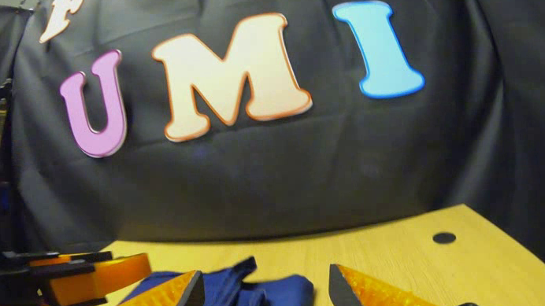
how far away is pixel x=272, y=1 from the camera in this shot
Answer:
Around 55.3 cm.
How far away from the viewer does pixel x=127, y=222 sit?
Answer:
Looks like 69.0 cm.
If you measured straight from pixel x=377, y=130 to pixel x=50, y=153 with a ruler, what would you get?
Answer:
106.3 cm or so.
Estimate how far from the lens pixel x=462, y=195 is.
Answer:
56.1 cm, roughly.
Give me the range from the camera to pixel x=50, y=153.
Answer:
I'd say 64.8 cm.
